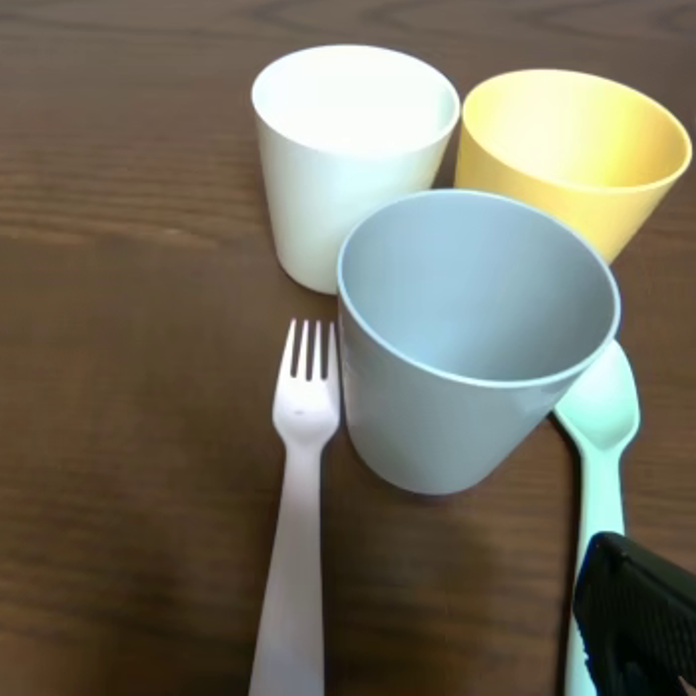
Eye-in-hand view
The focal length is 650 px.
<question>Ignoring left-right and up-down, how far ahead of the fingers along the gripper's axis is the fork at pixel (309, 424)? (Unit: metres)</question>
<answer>Approximately 0.133 metres</answer>
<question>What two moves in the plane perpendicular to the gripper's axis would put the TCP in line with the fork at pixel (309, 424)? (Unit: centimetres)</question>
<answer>Right: 1.9 centimetres, down: 6.3 centimetres</answer>
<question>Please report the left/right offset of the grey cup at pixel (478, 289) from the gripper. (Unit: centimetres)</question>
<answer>Right: 7.5 centimetres</answer>
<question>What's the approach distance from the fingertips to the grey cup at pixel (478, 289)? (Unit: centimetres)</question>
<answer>Approximately 13.4 centimetres</answer>
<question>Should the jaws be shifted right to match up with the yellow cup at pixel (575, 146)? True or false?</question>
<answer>True</answer>
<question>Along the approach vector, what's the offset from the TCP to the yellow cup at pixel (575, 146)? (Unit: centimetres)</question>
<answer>Approximately 19.5 centimetres</answer>
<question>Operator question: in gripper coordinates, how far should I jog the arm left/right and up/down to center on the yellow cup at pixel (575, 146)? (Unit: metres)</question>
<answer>Right: 0.127 metres, up: 0.028 metres</answer>
